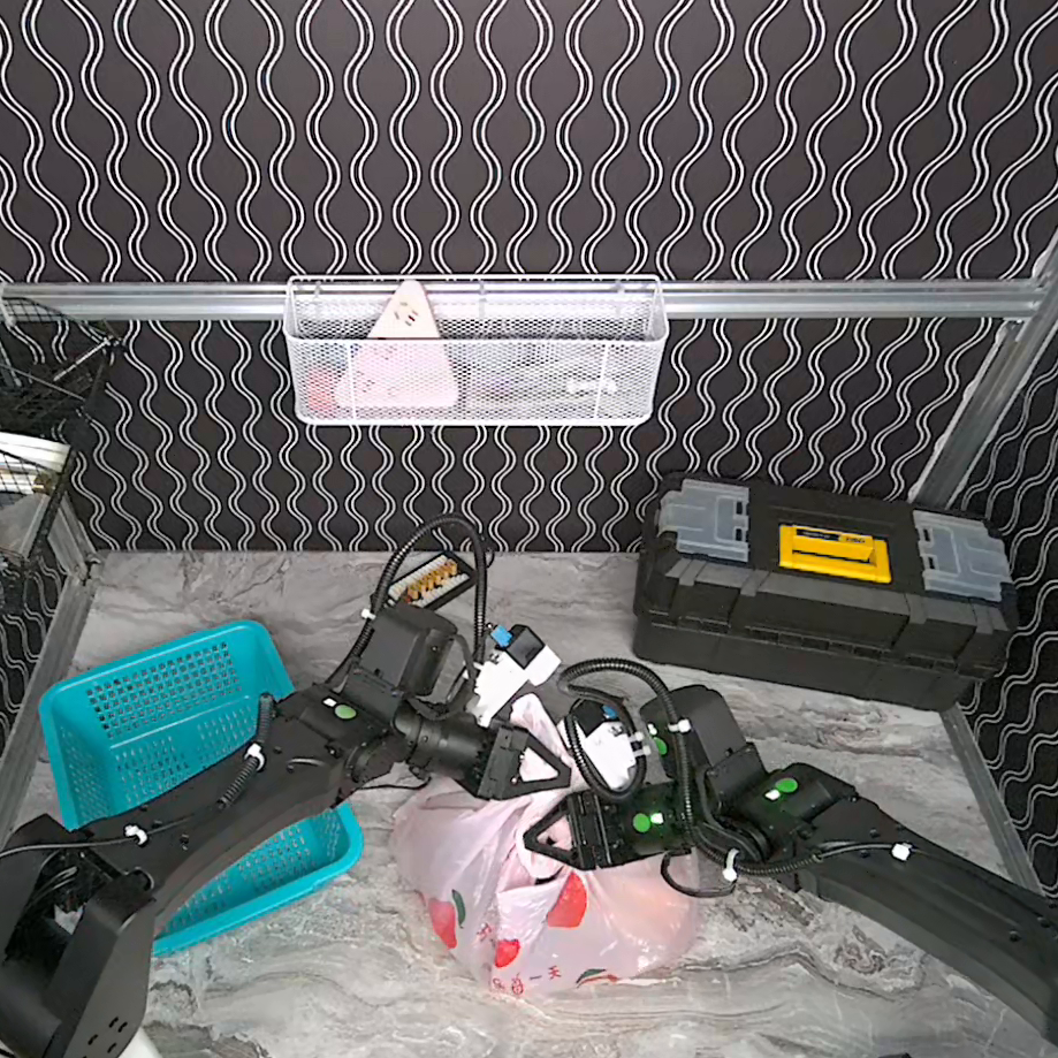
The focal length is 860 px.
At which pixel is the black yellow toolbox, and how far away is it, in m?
(930, 588), 0.952 m
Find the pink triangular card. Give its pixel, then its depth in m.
(377, 374), 0.889 m
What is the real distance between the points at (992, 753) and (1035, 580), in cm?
22.0
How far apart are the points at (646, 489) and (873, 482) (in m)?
0.304
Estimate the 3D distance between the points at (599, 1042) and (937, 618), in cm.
58.2
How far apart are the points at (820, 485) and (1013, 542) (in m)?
0.245
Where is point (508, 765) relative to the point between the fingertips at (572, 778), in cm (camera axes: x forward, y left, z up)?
-3.9, 6.0, 1.8
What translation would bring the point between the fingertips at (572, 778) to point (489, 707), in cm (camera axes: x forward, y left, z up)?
-3.9, 7.6, 6.6
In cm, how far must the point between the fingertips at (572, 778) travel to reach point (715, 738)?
14.9
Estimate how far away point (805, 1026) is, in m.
0.836
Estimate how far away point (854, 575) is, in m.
0.974
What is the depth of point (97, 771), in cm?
98.1
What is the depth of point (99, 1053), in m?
0.475
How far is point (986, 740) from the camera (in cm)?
108.1
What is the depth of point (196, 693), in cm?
103.5
